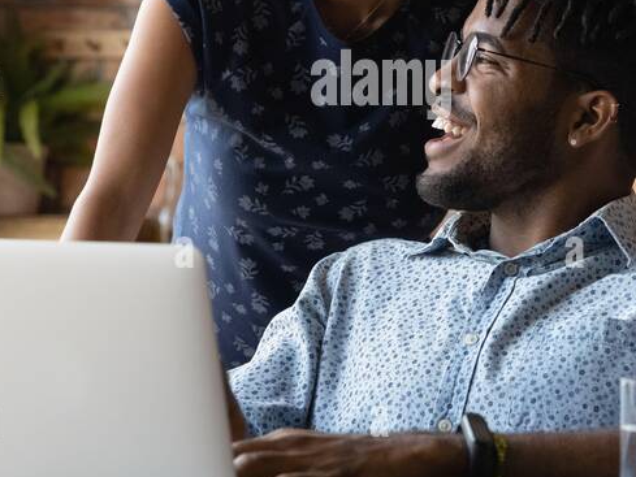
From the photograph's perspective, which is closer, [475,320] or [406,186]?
[475,320]

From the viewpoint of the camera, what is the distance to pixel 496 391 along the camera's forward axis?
1.68 metres

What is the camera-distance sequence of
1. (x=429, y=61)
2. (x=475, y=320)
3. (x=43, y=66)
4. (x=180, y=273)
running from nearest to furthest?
(x=180, y=273), (x=475, y=320), (x=429, y=61), (x=43, y=66)

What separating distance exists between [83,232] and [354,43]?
0.43 metres

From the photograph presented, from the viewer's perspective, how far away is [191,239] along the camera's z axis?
92.9 inches

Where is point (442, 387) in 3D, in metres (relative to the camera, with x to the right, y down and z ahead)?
(0.11, 0.14, 1.72)

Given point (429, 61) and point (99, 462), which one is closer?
point (99, 462)

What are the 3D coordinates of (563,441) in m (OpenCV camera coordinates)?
(0.19, 0.15, 1.43)

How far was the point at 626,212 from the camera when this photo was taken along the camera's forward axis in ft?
5.79

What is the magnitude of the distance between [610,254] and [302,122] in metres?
0.58

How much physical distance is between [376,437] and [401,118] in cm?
87

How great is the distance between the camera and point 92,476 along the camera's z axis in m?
1.31

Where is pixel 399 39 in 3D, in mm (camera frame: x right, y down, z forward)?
(97, -235, 2206)

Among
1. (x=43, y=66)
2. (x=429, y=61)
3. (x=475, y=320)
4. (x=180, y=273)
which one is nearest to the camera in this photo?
(x=180, y=273)

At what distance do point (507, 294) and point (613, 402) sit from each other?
0.53 ft

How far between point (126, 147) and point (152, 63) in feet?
0.41

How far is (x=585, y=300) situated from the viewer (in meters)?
1.71

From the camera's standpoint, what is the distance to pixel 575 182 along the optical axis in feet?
5.97

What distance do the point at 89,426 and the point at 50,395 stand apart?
1.4 inches

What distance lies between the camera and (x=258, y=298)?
7.45 feet

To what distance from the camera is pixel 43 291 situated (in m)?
1.28

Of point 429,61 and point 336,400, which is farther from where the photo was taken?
point 429,61

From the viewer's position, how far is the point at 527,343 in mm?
1695
